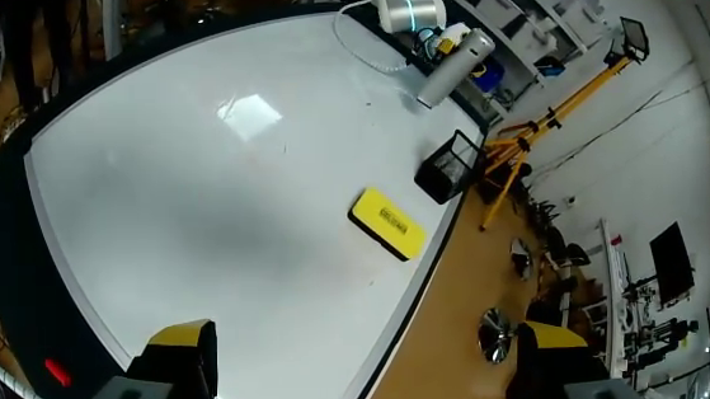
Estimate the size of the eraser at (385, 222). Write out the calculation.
True span ≈ 11.6 cm
Opposite edges: (356, 198), (421, 251)
Span in the image = sqrt((421 - 356)^2 + (251 - 198)^2) = 84 px
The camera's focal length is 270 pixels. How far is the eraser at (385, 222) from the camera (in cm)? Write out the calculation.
Distance = focal length * true span / span in the image = 270 * 11.6 / 84 = 37.3 cm
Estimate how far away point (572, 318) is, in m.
2.077
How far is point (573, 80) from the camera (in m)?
1.513
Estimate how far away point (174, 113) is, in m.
0.290
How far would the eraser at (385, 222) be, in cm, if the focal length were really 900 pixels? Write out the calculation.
Distance = focal length * true span / span in the image = 900 * 11.6 / 84 = 124.3 cm
